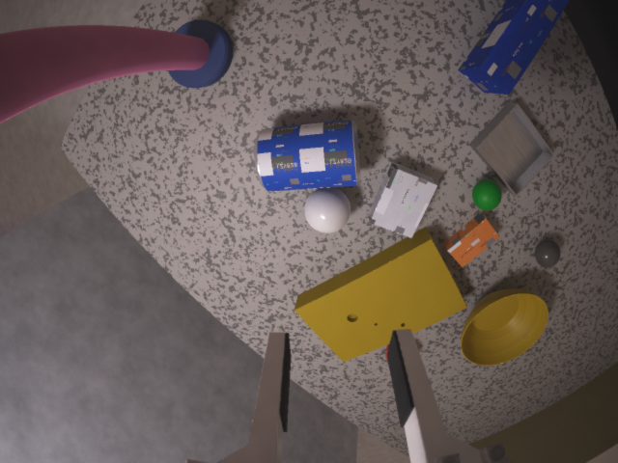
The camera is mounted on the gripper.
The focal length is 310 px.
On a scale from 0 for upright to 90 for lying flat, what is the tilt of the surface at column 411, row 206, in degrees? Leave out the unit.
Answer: 90
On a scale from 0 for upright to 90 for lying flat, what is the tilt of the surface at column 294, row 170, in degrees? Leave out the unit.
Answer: 80
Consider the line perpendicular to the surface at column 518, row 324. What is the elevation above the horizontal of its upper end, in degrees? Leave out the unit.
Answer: 39
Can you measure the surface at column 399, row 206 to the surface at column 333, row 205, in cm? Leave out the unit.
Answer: 8.1
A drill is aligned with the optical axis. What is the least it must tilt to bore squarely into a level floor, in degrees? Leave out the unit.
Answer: 27
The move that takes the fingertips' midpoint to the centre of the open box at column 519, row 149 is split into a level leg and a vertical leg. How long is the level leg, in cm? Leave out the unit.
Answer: 21.1
